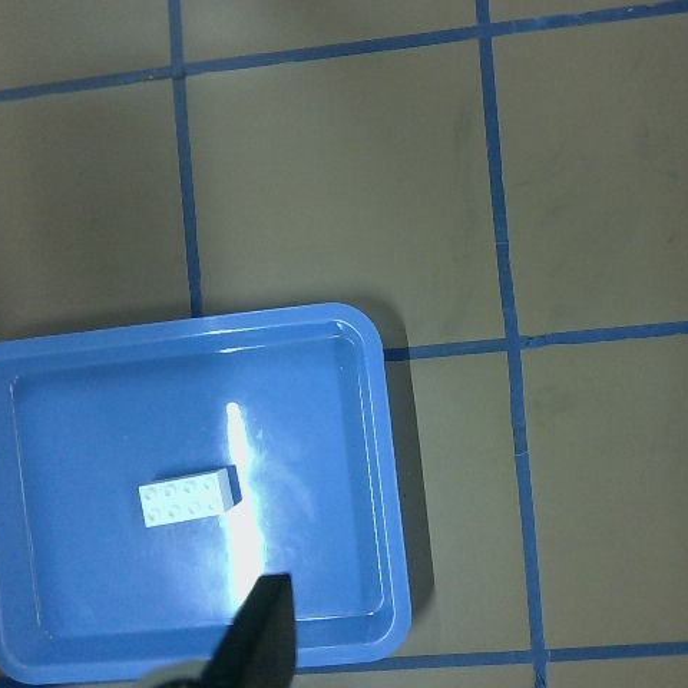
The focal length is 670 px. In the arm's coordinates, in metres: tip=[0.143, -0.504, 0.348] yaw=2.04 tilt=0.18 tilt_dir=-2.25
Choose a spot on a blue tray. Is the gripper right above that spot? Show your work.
Blue tray: pixel (270, 397)
Spot straight below the gripper: (496, 443)
Offset right in the picture ≈ -0.177 m
Offset up in the picture ≈ 0.038 m
Picture right, in the arm's axes = (cos(yaw), sin(yaw)) = (cos(2.04), sin(2.04)) = (-0.452, 0.892)
Picture up, in the arm's axes = (-sin(yaw), cos(yaw)) = (-0.892, -0.452)
Move = offset right · picture right + offset up · picture up = -0.177 · (-0.452, 0.892) + 0.038 · (-0.892, -0.452) = (0.046, -0.175) m
Goal = tip + move = (0.143, -0.504) + (0.046, -0.175) = (0.189, -0.679) m
Distance to move = √(0.046² + (-0.175)²) = 0.181 m
Lined up (within 0.02 m)? 0.181 ≥ 0.02, so no
